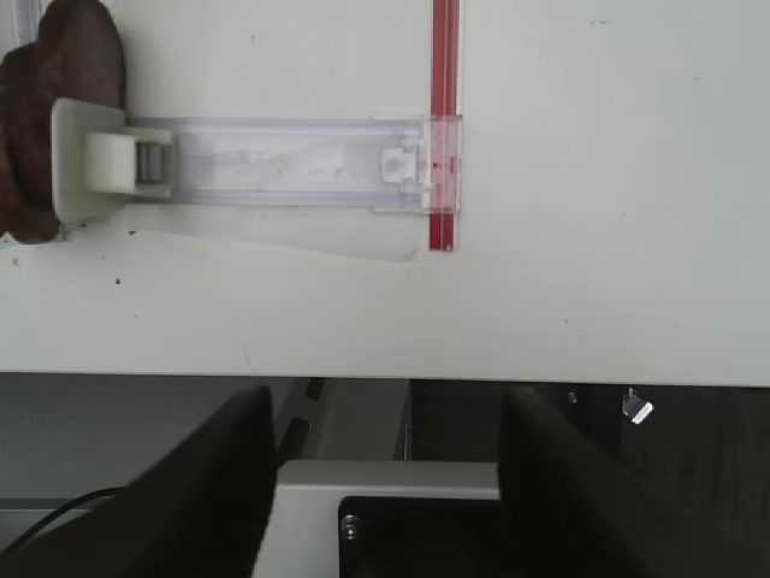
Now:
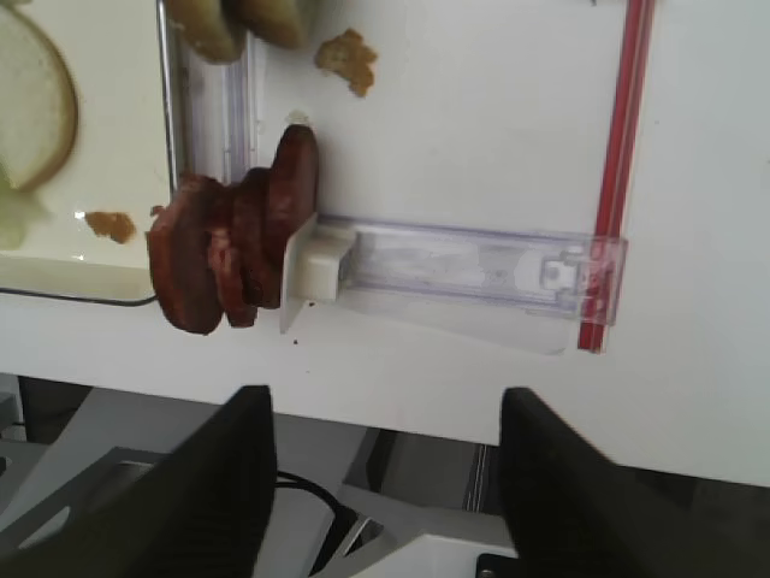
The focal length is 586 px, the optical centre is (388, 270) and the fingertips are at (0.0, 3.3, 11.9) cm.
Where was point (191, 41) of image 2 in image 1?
out of view
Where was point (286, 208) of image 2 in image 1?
[55, 66]
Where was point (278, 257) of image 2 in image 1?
[45, 124]
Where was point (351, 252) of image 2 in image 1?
[166, 152]
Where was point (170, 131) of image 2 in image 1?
out of view
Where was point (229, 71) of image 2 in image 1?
out of view
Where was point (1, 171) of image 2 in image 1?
out of view
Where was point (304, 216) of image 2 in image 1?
[96, 99]
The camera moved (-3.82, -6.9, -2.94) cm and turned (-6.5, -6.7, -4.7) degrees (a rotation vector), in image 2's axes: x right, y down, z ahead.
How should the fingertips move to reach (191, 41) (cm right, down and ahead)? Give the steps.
Match in image 1: out of view, so can't triangulate
Estimated depth ≈ 18.7 cm
Right of the camera = (x - centre x) * depth / focal length = (191 - 388) * 18.7 / 586 = -6.3 cm
Down from the camera = (y - centre y) * depth / focal length = (41 - 270) * 18.7 / 586 = -7.3 cm
Offset = (right, down, depth) - fingertips = (-6.3, -7.3, 18.7) - (0.0, 3.3, 11.9) = (-6.3, -10.6, 6.8) cm
Between the fingers? no
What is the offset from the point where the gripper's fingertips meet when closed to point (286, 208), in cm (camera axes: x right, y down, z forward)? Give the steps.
Match in image 1: (55, 66)
Lens distortion: small
Corrected for the turn = (55, 66) rotated by (6.5, 6.7, 4.7) degrees = (147, -22)
Disparity in y = -22 - 208 = -230 px
Pixels from centre = -22 - 270 = -292 px
Depth = (focal length * move down - pixels from centre * move ahead) / disparity = (586 * (-6.9) - (-292) * (-2.94)) / (-230) = (-4043.4 - 858.48) / (-230) = -4901.88 / (-230) = 21.3 cm
Right of the camera = (x - centre x) * depth / focal length = (286 - 388) * 21.3 / 586 = -3.7 cm
Down from the camera = (y - centre y) * depth / focal length = (208 - 270) * 21.3 / 586 = -2.3 cm
Offset = (right, down, depth) - fingertips = (-3.7, -2.3, 21.3) - (0.0, 3.3, 11.9) = (-3.7, -5.6, 9.4) cm
Between the fingers? no
